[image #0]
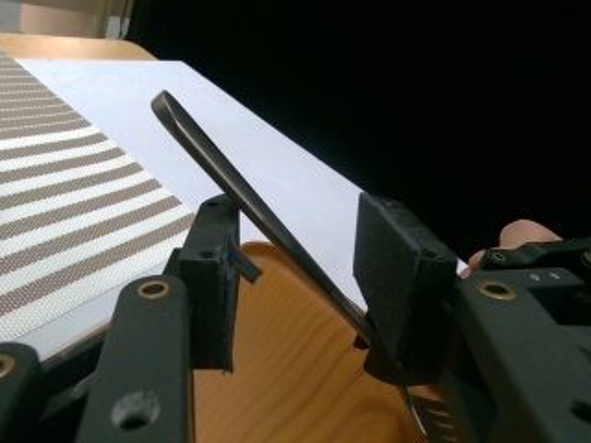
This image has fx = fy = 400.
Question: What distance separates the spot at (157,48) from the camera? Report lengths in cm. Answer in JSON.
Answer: {"value_cm": 134.3}

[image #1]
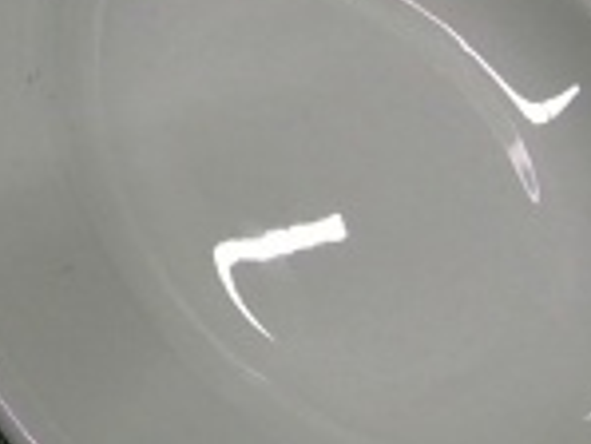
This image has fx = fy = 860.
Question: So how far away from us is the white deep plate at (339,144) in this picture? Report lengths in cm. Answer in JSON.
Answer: {"value_cm": 19.3}

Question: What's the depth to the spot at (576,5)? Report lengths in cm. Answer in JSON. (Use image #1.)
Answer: {"value_cm": 22.8}

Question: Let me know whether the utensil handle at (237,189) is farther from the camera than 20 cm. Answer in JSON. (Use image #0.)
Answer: {"value": false}

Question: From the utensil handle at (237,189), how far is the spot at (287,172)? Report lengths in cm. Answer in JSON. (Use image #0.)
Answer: {"value_cm": 35.5}

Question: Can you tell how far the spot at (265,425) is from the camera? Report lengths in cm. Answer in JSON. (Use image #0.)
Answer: {"value_cm": 20.2}

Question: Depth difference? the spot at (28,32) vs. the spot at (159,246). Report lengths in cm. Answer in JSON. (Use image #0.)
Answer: {"value_cm": 165.0}

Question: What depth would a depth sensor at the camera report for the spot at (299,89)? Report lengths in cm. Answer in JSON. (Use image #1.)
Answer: {"value_cm": 19.2}

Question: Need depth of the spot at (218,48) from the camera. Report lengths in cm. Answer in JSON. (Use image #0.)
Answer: {"value_cm": 120.7}

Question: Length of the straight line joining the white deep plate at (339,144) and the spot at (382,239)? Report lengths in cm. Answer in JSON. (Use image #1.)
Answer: {"value_cm": 2.3}

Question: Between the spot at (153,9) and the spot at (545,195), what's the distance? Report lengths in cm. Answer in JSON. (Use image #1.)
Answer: {"value_cm": 10.6}

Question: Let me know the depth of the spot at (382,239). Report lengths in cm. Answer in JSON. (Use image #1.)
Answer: {"value_cm": 18.9}

